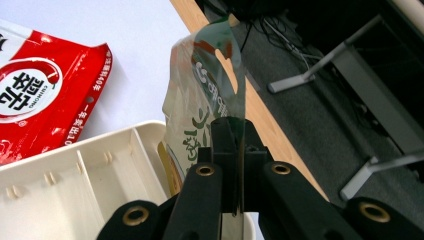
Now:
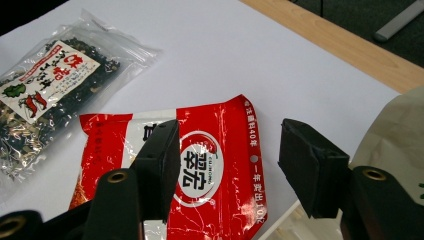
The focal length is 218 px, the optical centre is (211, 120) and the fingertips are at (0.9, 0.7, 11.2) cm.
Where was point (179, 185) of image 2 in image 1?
out of view
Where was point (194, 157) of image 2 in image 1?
[28, 80]
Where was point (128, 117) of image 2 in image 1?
out of view
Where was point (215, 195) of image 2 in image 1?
[30, 118]
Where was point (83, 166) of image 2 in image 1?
out of view
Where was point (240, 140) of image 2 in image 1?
[85, 81]
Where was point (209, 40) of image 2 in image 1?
out of view
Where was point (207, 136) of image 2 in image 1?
[55, 68]
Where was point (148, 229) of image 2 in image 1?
out of view
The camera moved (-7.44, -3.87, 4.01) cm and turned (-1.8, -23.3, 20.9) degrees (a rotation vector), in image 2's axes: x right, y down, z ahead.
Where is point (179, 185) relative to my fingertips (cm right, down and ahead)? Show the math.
In image 1: out of view, so can't triangulate
Depth ≈ 23.8 cm
Right of the camera = (x - centre x) * depth / focal length = (179 - 211) * 23.8 / 218 = -3.5 cm
Down from the camera = (y - centre y) * depth / focal length = (185 - 120) * 23.8 / 218 = 7.1 cm
From the fingertips = (right, down, depth) - fingertips = (-3.5, 7.1, 23.8) - (0.9, 0.7, 11.2) = (-4.4, 6.4, 12.6) cm
Would closing now pinch that exact spot? no
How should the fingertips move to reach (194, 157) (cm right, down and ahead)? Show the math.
In image 1: (28, 80)
Lens distortion: small
Corrected for the turn = (28, 80) rotated by (1.8, 23.3, -20.9) degrees = (141, 122)
Disparity in x = 141 - 194 = -53 px
Pixels from centre = 141 - 211 = -70 px
Depth = (focal length * move right - pixels from centre * move ahead) / disparity = (218 * (-7.44) - (-70) * 4.01) / (-53) = (-1621.92 - (-280.7)) / (-53) = -1341.22 / (-53) = 25.3 cm
Right of the camera = (x - centre x) * depth / focal length = (194 - 211) * 25.3 / 218 = -2.0 cm
Down from the camera = (y - centre y) * depth / focal length = (157 - 120) * 25.3 / 218 = 4.3 cm
From the fingertips = (right, down, depth) - fingertips = (-2.0, 4.3, 25.3) - (0.9, 0.7, 11.2) = (-2.9, 3.6, 14.1) cm
Would closing now pinch that exact spot? no
